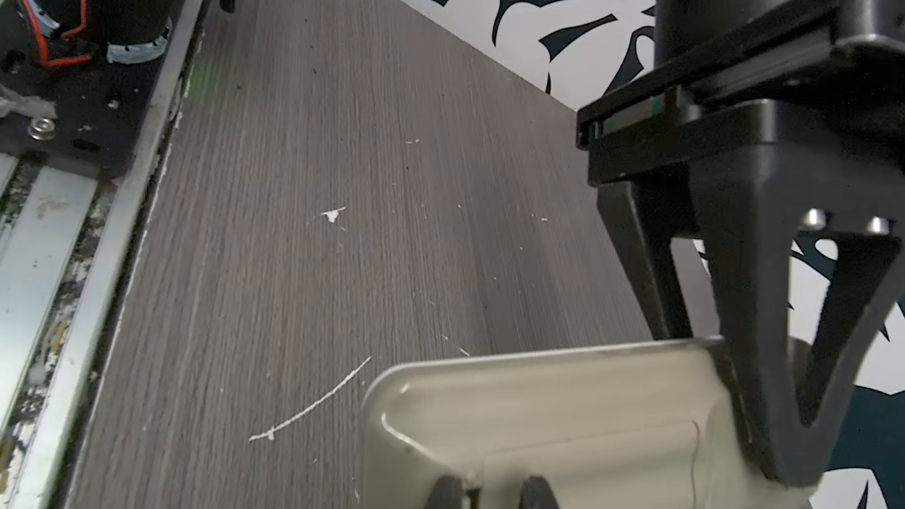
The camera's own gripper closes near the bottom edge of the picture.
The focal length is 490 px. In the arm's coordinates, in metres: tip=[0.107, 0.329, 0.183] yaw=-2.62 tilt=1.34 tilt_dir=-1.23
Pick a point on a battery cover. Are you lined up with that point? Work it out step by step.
Battery cover: pixel (584, 453)
Spot straight below the gripper: (490, 500)
Offset right in the image ≈ 0.012 m
Offset up in the image ≈ 0.006 m
Image right, in the arm's axes = (cos(yaw), sin(yaw)) = (cos(-2.62), sin(-2.62)) = (-0.867, -0.498)
Image up, in the arm's axes = (-sin(yaw), cos(yaw)) = (0.498, -0.867)
Move = offset right × image right + offset up × image up = 0.012 × (-0.867, -0.498) + 0.006 × (0.498, -0.867) = (-0.007, -0.011) m
Goal = tip + move = (0.107, 0.329) + (-0.007, -0.011) = (0.100, 0.318) m
Length of the move = √((-0.007)² + (-0.011)²) = 0.013 m
Lined up (within 0.02 m)? 0.013 < 0.02, so yes
